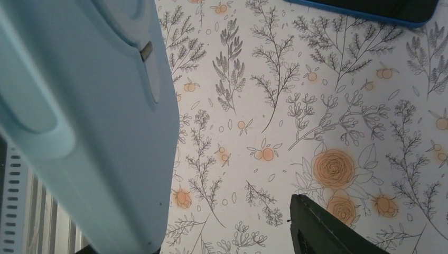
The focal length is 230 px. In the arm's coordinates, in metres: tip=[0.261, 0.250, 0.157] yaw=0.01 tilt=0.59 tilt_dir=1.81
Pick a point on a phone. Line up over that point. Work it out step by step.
Phone: pixel (408, 13)
Spot straight below the gripper: (252, 178)
Error right in the image ≈ 0.152 m
Error up in the image ≈ 0.156 m
Image right, in the arm's axes = (cos(yaw), sin(yaw)) = (cos(0.01), sin(0.01)) = (1.000, 0.010)
Image up, in the arm's axes = (-sin(yaw), cos(yaw)) = (-0.010, 1.000)
Move = error right * image right + error up * image up = 0.152 * (1.000, 0.010) + 0.156 * (-0.010, 1.000) = (0.150, 0.158) m
Target = tip + move = (0.261, 0.250) + (0.150, 0.158) = (0.411, 0.408) m
Distance to move = sqrt(0.150^2 + 0.158^2) = 0.218 m
Already lined up (within 0.02 m)? 0.218 >= 0.02, so no
